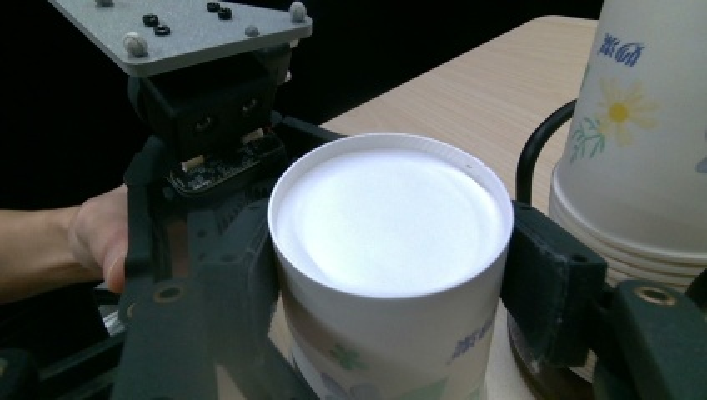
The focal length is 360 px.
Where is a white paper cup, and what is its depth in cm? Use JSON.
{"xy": [391, 212], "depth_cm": 7.6}
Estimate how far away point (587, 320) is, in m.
0.071
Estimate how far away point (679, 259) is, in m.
0.111
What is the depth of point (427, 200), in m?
0.077
